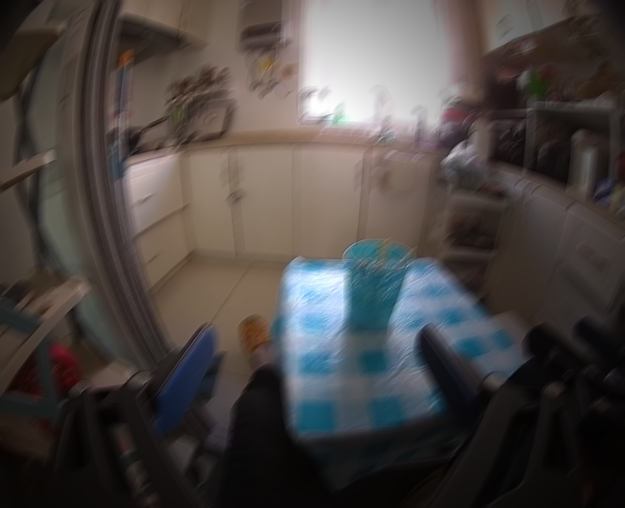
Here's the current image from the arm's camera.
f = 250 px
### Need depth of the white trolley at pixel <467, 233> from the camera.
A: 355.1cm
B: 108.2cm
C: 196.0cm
B

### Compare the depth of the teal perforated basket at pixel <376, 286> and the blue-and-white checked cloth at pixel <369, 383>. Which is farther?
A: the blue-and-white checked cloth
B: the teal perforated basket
B

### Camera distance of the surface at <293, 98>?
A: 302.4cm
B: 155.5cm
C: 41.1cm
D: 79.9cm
B

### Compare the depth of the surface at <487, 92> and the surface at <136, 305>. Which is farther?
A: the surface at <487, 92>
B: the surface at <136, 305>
A

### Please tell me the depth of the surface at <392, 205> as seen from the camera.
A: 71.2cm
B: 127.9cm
B

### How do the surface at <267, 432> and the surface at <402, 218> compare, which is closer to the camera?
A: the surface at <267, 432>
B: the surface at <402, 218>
A

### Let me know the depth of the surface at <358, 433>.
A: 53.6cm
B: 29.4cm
B

